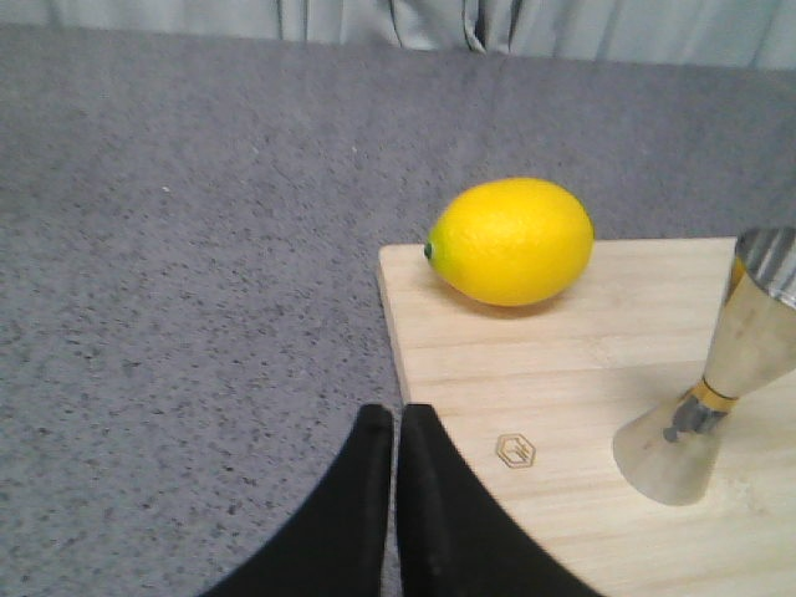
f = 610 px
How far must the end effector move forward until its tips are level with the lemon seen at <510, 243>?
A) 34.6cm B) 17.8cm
B)
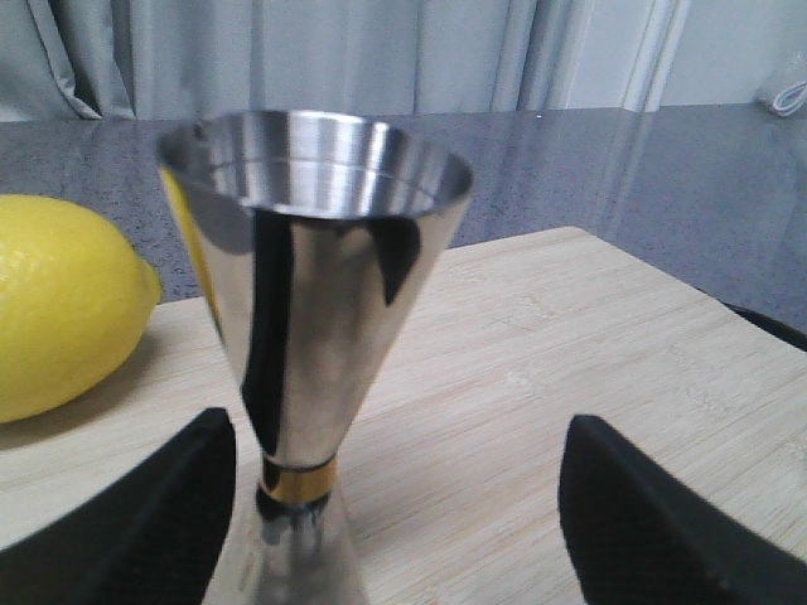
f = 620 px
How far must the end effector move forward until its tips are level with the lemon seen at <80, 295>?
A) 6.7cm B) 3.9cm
A)
